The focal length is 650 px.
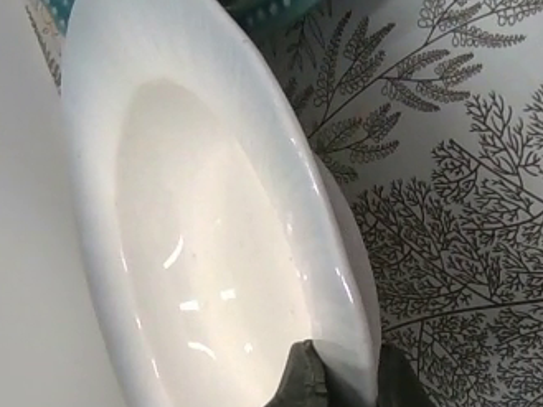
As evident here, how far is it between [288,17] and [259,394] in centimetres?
12.2

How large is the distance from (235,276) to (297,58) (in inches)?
2.67

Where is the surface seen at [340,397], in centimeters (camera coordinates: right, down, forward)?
(1.1, 3.2, 10.5)

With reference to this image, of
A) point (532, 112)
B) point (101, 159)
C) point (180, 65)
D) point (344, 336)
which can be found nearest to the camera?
point (344, 336)

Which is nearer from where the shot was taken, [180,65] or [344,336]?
[344,336]

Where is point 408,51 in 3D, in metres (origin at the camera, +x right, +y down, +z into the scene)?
(0.034, -0.037, 0.161)

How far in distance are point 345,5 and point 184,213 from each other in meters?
0.080

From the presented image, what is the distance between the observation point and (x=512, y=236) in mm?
152

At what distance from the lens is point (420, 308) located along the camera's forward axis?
0.593 ft

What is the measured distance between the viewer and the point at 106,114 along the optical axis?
20.4 centimetres

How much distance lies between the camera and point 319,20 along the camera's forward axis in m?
0.178

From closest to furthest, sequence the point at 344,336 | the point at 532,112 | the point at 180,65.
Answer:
the point at 344,336, the point at 532,112, the point at 180,65

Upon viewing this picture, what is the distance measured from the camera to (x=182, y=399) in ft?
0.747

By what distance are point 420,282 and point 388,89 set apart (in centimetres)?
5.3

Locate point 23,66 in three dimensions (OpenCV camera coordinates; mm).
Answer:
(-97, -53, 282)

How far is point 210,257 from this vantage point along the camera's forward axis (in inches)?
8.18

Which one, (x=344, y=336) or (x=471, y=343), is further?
(x=471, y=343)

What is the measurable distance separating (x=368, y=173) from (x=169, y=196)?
6.5 cm

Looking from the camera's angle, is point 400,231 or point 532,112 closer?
point 532,112

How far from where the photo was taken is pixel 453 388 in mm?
180

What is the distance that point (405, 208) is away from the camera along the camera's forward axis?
17.4cm

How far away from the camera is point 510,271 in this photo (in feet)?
0.509

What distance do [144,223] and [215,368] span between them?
0.175 ft
